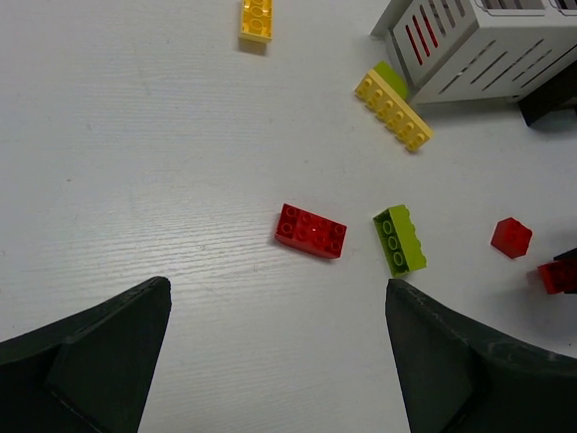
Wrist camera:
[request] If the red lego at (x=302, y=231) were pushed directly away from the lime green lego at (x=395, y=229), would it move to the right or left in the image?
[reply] Left.
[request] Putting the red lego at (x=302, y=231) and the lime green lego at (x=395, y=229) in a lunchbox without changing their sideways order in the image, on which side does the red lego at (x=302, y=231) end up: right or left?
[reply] Left.
